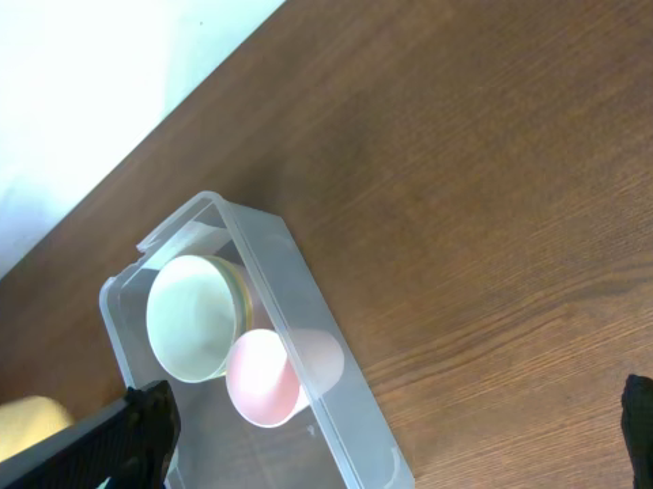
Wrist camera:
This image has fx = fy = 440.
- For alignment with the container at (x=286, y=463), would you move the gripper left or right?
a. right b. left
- b.
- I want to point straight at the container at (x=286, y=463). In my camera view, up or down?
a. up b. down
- b.
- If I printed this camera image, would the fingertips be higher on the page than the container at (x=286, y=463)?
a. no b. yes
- b.
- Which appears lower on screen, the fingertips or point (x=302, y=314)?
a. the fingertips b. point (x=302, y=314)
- a.
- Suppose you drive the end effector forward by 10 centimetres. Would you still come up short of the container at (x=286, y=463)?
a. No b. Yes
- b.
